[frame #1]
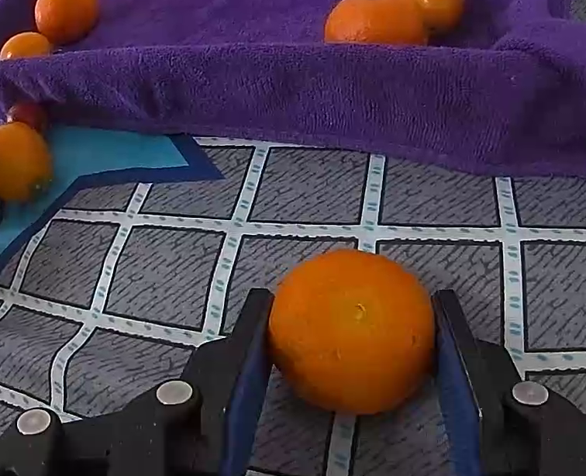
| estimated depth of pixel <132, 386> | 5.0 inches |
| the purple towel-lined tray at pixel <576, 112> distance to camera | 4.8 inches |
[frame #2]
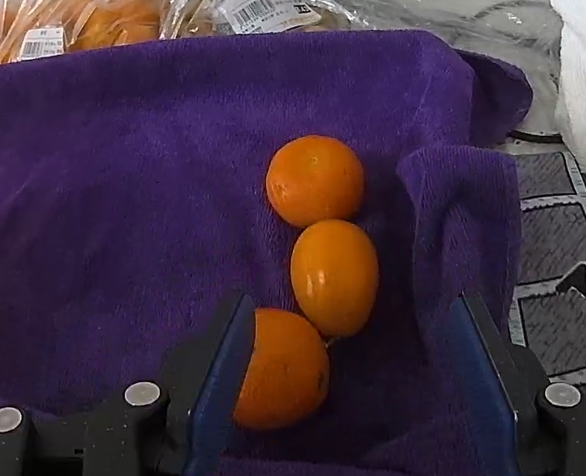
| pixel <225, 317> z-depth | 4.0 inches |
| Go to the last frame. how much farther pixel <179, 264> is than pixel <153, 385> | 4.6 inches |
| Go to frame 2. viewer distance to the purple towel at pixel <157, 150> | 9.5 inches |
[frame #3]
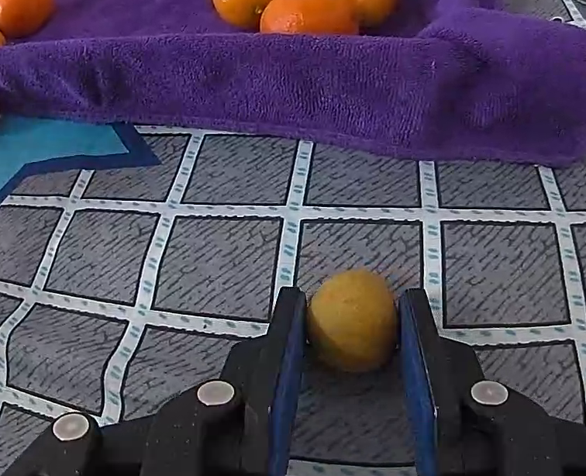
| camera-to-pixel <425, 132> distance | 5.9 inches |
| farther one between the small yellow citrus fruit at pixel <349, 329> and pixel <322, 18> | pixel <322, 18> |
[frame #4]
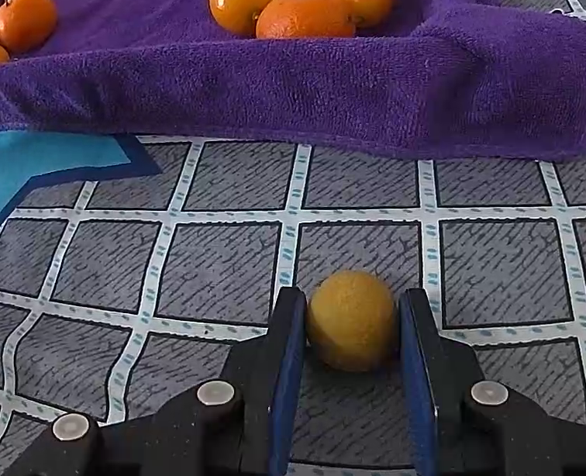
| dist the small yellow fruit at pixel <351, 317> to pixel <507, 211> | 2.5 inches |
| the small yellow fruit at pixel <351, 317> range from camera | 4.3 inches |
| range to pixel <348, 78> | 5.8 inches |
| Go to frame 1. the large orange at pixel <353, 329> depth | 3.9 inches |
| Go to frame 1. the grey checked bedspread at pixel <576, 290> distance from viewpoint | 4.5 inches |
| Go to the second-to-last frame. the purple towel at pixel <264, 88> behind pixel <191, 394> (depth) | 3.0 inches |
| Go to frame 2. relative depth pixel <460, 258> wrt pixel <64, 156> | -4.1 inches |
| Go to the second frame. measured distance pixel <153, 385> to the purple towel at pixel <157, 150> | 7.1 inches |
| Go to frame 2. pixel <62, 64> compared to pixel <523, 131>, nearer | pixel <523, 131> |
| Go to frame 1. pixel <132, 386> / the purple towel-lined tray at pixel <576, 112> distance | 6.1 inches |
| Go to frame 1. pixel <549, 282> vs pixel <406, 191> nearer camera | pixel <549, 282> |
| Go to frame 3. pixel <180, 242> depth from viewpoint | 5.9 inches |
